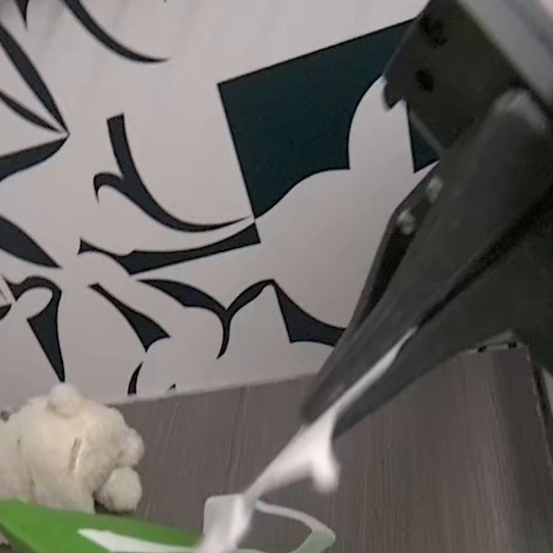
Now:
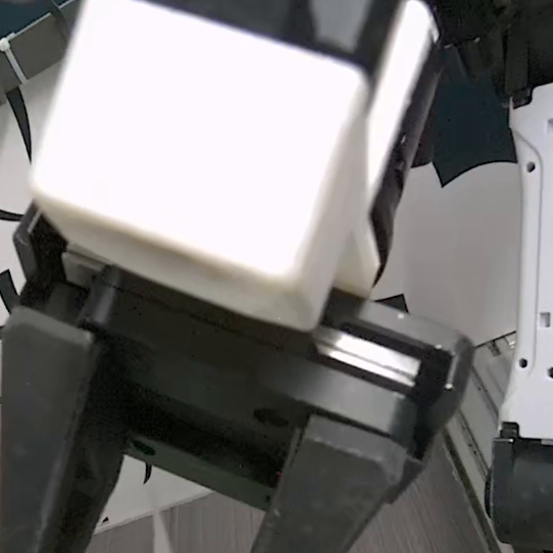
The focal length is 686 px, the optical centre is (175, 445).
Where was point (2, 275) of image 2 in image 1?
[115, 119]
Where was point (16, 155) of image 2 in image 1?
out of view
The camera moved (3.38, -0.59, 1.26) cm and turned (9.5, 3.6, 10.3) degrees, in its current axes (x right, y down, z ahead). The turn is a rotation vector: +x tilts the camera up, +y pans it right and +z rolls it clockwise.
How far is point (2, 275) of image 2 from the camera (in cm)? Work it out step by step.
Same point in image 1: (115, 119)
Lens distortion: small, but non-square pixels can throw off triangulation
Depth by eye ≈ 72.1 cm
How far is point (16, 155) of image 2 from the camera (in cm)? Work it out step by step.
Same point in image 1: out of view, so can't triangulate
Depth by eye ≈ 65.0 cm
